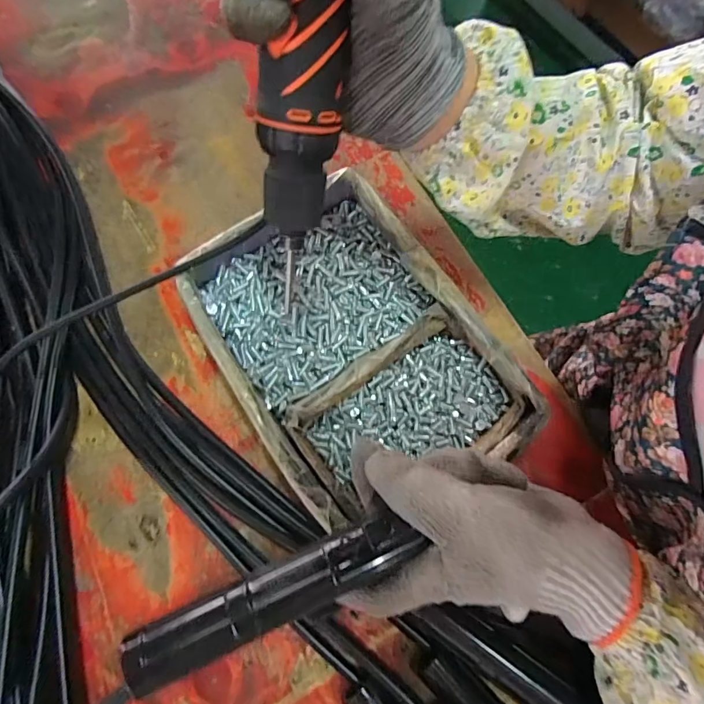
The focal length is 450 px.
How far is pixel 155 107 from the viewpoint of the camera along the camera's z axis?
46.6 cm

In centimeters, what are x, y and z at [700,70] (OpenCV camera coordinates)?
(18.5, -14.9, 23.7)

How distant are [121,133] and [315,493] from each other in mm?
409

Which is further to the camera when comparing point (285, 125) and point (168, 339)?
point (168, 339)

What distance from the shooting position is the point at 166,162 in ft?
1.466

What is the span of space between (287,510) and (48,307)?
0.846ft

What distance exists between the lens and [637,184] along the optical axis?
0.279 metres

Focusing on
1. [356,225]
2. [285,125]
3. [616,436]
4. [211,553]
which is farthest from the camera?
[356,225]

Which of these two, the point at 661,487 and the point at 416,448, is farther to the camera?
the point at 416,448

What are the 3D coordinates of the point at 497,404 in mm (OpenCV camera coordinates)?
(109, 40, 335)

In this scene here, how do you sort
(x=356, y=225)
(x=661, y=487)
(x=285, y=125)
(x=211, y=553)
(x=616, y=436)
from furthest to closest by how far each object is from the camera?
(x=356, y=225) > (x=211, y=553) > (x=616, y=436) > (x=661, y=487) > (x=285, y=125)

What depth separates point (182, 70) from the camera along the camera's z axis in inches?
19.17

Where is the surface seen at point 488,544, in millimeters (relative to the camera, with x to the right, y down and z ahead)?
(67, 94, 218)

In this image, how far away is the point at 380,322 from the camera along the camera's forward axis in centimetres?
35.8

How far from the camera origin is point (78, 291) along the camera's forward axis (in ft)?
1.259

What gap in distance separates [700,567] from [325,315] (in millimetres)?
265

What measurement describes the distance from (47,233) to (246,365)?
0.229 meters

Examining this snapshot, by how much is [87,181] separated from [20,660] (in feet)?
1.289

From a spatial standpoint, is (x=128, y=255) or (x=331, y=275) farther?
(x=128, y=255)

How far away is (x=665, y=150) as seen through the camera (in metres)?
0.262

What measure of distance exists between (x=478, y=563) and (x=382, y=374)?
0.494 ft

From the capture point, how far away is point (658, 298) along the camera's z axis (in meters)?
0.253

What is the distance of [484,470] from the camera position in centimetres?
24.9
